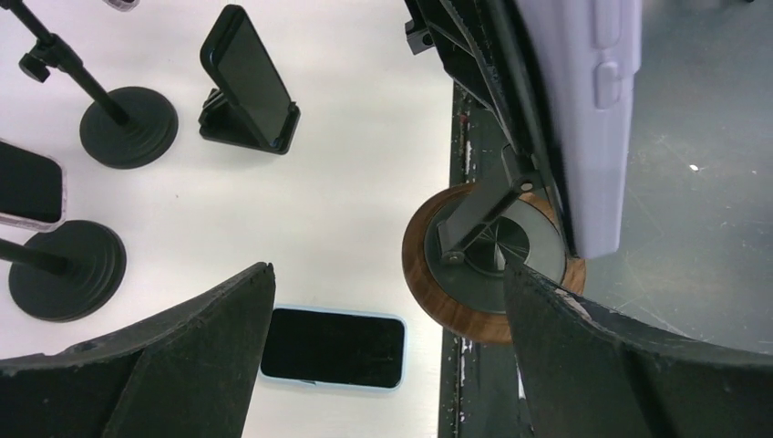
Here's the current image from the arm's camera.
<question>Looking at this image, is the phone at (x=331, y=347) placed to the right or the left of the wooden disc?</question>
<answer>left</answer>
<question>Does moving the gripper forward 10 cm result in the fingertips stopping short of the phone? Reply YES or NO.</question>
<answer>NO</answer>
<question>depth relative to the camera, the wooden disc vs the phone: farther or closer?</question>
<answer>closer</answer>
